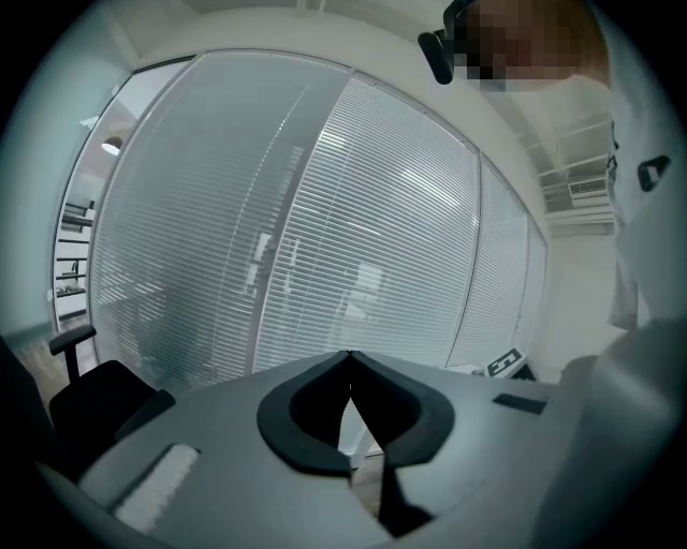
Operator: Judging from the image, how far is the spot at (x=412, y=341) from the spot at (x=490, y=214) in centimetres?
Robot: roughly 107.6 cm
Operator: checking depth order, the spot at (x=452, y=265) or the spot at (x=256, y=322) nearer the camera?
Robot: Should be the spot at (x=256, y=322).
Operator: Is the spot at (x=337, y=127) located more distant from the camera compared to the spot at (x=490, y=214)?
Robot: no
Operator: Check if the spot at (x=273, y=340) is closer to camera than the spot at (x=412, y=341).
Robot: yes
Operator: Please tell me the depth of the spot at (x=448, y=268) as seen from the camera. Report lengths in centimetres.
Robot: Somewhere near 82.1 cm.
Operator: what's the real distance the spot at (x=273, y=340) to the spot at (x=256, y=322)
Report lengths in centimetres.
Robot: The distance is about 10.2 cm.
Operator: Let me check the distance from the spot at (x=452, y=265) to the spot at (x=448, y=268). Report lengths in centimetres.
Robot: 4.2 cm or so.
